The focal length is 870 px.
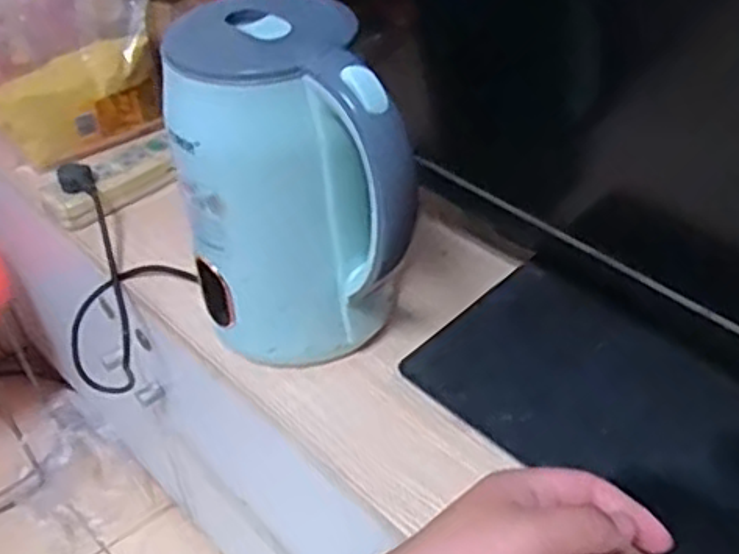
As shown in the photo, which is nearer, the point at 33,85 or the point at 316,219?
the point at 316,219

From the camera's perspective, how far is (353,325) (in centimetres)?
66.6

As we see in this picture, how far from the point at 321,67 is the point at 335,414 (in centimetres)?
26.8

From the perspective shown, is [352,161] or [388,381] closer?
[352,161]

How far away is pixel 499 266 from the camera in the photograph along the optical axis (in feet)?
2.39

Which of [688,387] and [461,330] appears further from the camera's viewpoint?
[461,330]

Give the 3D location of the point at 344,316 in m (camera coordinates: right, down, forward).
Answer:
(-0.018, 0.029, 0.650)

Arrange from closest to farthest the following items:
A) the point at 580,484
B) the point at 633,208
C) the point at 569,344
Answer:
the point at 580,484 < the point at 569,344 < the point at 633,208

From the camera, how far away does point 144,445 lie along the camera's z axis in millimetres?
1209

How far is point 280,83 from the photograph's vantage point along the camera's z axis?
54.0cm

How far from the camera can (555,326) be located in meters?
0.67

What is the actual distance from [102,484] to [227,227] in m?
0.73

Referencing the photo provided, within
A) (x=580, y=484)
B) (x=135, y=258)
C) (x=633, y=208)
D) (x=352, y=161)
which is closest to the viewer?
(x=580, y=484)

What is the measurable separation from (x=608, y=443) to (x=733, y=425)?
8.5cm

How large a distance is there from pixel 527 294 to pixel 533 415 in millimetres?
125

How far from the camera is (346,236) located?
1.970ft

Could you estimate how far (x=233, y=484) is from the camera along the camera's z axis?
3.086 ft

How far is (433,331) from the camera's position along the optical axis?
0.69 meters

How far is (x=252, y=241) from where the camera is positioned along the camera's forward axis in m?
0.62

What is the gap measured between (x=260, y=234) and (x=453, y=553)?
30.8 centimetres

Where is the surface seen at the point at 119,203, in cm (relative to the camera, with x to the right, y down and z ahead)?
(-24.9, -7.4, 88.0)

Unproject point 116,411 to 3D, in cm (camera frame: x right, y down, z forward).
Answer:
(-34.1, 18.1, 119.7)

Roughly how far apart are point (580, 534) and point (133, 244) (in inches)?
23.56
